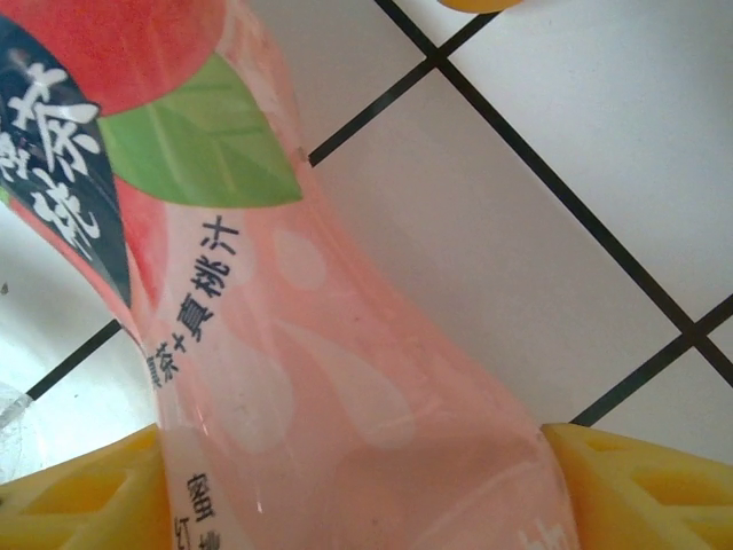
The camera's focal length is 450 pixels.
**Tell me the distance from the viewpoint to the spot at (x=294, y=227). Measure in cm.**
I'd say 6.8 centimeters.

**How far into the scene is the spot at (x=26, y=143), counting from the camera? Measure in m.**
The camera is 0.070 meters from the spot at (x=26, y=143).

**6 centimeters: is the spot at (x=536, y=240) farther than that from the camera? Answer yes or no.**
yes

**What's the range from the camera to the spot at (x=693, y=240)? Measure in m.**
It's about 0.113 meters away.

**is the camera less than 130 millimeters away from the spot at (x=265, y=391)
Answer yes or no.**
yes

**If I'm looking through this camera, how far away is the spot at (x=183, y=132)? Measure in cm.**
6.7 centimeters, roughly.

